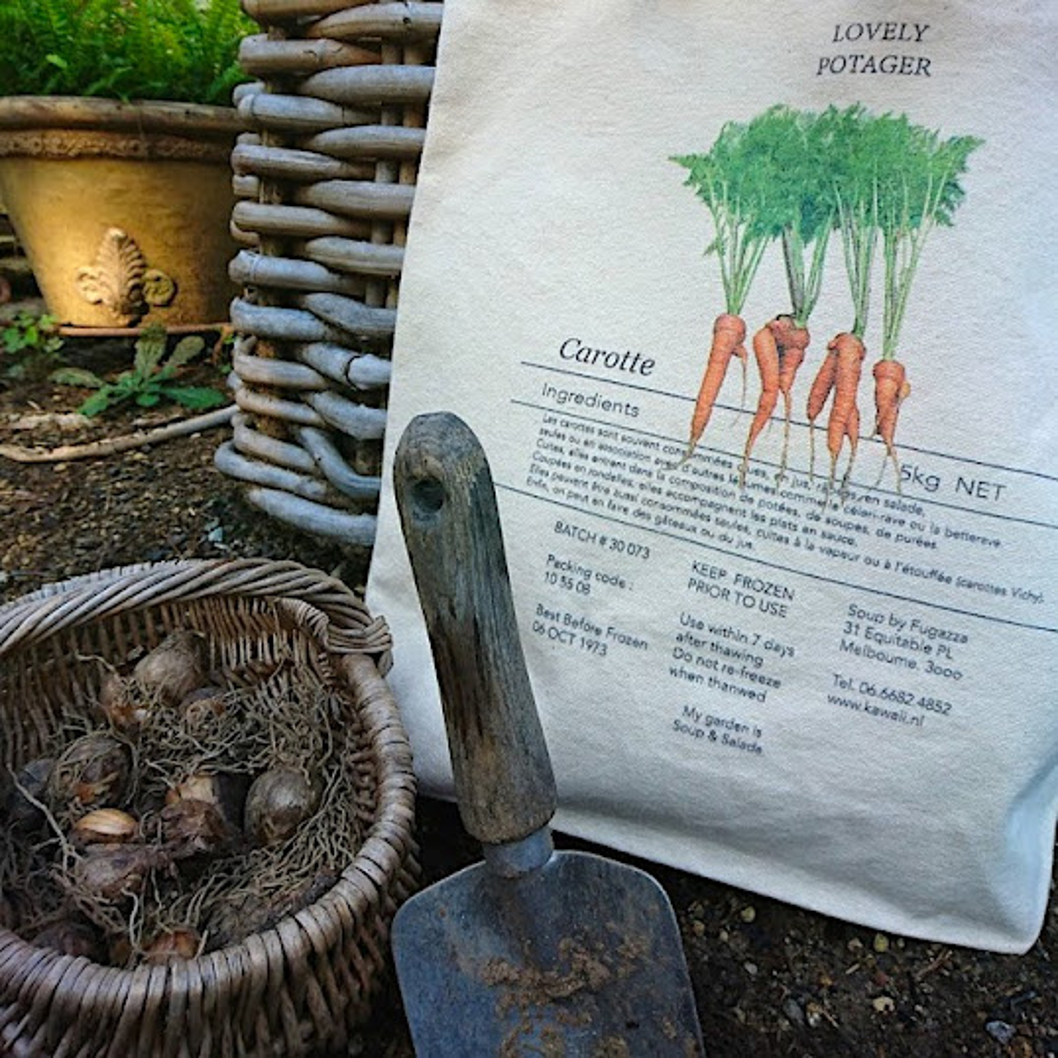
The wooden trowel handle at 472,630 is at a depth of 17.0 inches.
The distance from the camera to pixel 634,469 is 19.8 inches.
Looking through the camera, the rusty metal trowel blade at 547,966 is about 17.9 inches away.
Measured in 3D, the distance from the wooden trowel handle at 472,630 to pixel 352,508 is 7.8 inches.
